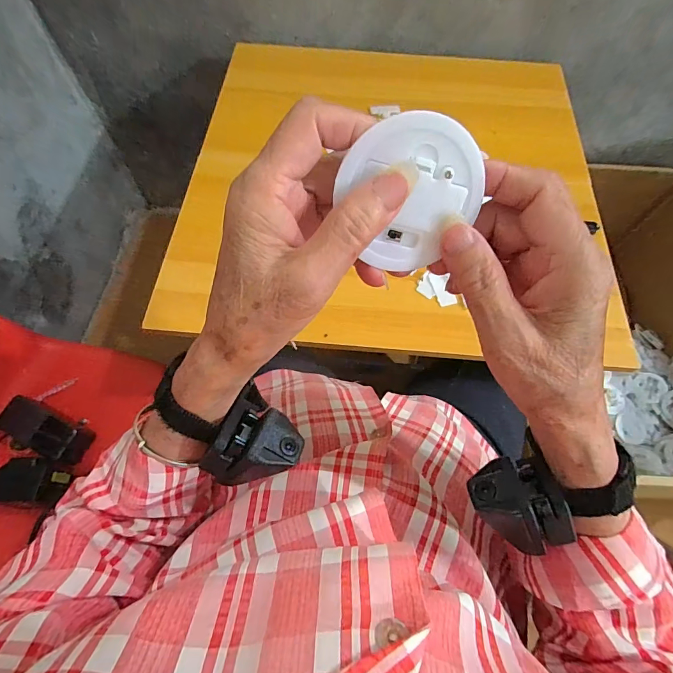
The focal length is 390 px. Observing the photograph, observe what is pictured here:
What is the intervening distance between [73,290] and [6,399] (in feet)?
1.353

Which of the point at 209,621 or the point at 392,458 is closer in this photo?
the point at 209,621

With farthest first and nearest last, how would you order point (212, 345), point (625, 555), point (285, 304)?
point (625, 555)
point (212, 345)
point (285, 304)

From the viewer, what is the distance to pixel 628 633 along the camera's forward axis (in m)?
0.227

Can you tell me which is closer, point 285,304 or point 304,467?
point 285,304

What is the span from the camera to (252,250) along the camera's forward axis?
15.9 centimetres

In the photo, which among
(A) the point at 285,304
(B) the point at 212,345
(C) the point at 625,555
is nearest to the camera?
(A) the point at 285,304

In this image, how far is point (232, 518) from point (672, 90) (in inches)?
41.53

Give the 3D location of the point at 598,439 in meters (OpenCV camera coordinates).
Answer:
(0.128, 0.051, 0.189)

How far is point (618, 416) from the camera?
32.87 inches

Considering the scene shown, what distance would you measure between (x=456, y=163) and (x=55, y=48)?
3.362ft

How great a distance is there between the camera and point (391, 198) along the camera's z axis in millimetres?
163

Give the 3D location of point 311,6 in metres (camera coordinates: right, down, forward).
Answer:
(-0.045, -0.592, 0.693)

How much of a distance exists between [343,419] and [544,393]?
17.9 centimetres

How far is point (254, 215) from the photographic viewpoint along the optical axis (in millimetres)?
154

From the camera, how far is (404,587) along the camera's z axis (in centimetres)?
17.3

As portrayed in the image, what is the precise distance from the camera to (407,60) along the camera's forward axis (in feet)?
2.351

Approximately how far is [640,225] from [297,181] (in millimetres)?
1147

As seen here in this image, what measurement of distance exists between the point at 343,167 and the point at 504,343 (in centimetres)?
10.3

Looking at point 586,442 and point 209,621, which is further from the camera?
point 586,442

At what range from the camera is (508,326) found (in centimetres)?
16.9

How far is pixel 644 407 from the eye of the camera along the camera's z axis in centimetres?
84.9

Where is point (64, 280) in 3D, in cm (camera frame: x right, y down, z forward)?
(-64.6, -13.3, 91.8)
